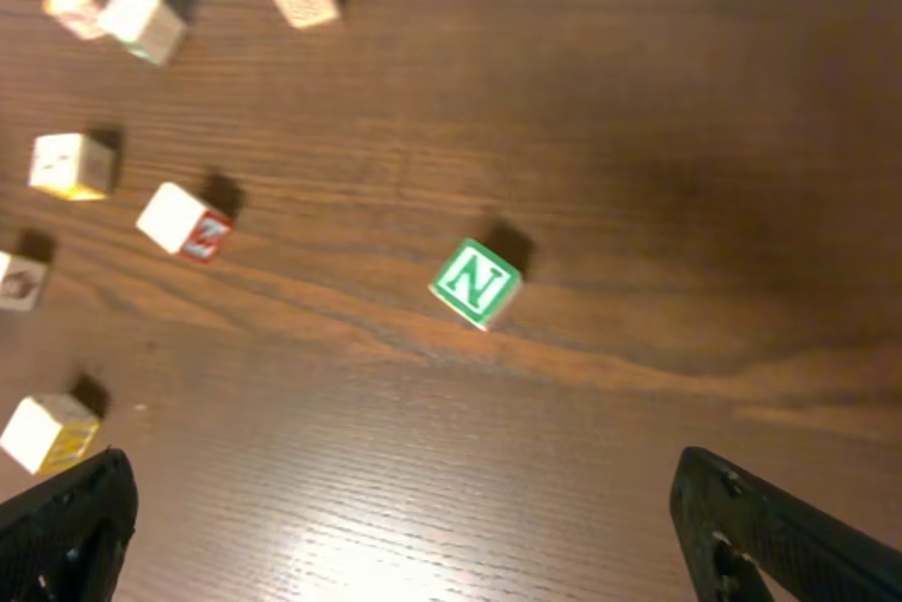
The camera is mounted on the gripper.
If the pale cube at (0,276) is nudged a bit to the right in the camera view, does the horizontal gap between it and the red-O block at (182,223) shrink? yes
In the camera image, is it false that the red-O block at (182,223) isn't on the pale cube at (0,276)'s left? no
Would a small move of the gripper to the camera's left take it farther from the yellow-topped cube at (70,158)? no
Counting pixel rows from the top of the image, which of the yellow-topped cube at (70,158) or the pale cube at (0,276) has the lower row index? the yellow-topped cube
